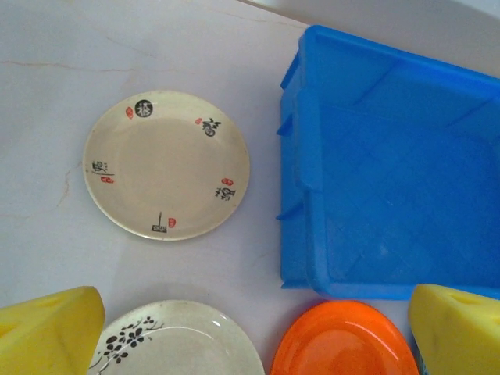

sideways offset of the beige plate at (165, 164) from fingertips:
3.3 inches to the left
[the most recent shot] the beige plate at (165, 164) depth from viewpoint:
11.6 inches
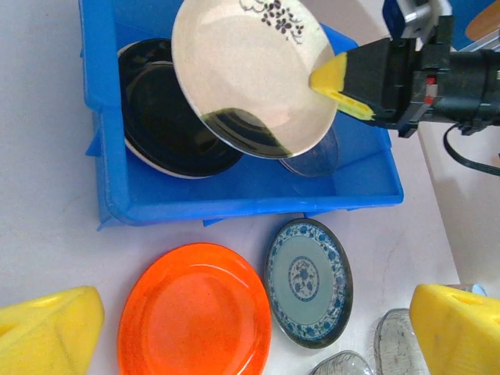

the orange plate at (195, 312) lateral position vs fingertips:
2.1 inches to the left
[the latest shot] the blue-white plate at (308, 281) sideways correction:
2.7 inches to the right
